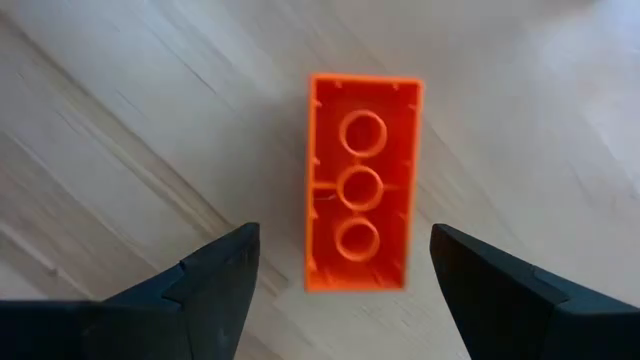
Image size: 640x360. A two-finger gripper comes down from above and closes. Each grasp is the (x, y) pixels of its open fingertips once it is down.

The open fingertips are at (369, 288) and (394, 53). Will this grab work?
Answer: Yes

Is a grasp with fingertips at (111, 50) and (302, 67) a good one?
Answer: No

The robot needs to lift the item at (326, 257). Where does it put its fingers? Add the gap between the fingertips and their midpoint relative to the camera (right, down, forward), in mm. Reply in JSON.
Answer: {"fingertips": [[269, 176], [427, 181]], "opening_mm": 53, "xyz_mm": [9, -1, 109]}

